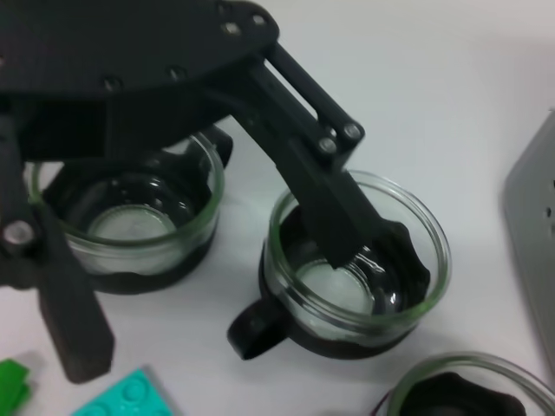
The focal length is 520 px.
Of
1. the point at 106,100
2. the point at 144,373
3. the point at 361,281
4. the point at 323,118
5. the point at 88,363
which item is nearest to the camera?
the point at 88,363

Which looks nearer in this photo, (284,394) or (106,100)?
(106,100)

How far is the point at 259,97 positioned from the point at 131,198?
0.124m

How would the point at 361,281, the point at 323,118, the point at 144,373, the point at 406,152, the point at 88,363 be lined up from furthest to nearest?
the point at 406,152, the point at 361,281, the point at 144,373, the point at 323,118, the point at 88,363

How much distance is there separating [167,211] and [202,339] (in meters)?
0.067

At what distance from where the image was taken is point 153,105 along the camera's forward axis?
133 millimetres

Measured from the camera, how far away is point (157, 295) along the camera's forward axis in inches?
9.08

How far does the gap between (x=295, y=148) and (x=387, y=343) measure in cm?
10.0

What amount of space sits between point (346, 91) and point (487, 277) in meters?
0.147

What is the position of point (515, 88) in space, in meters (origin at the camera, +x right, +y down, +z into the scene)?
(0.164, -0.086, 0.374)

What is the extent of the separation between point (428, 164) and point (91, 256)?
0.201m

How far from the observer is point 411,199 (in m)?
0.223

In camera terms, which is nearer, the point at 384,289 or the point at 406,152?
the point at 384,289

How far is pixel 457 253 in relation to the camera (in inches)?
10.72

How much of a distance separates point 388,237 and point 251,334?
0.250 ft

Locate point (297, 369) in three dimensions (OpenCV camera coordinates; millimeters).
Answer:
(6, 66, 220)

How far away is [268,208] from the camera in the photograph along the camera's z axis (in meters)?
0.271

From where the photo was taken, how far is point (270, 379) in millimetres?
216

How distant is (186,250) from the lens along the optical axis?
209 millimetres

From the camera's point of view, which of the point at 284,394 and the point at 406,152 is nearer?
the point at 284,394

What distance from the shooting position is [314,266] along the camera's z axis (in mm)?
251

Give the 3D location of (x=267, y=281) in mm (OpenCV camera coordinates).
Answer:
(-6, 28, 209)

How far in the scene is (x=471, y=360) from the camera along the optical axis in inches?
7.43
